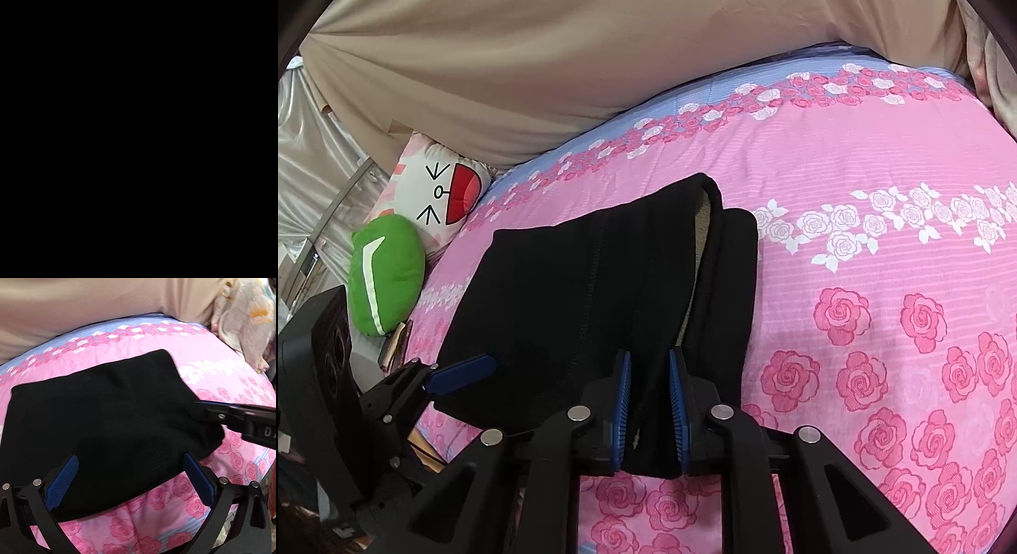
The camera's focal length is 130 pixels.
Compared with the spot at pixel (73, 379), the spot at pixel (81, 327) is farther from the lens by 23.7 cm.
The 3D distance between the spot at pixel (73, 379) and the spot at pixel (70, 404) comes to 4.5 cm.
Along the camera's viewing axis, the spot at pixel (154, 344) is 33.9 cm out.
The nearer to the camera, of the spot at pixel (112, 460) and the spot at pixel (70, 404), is the spot at pixel (112, 460).
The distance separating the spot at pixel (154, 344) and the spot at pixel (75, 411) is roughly 30.8 cm.
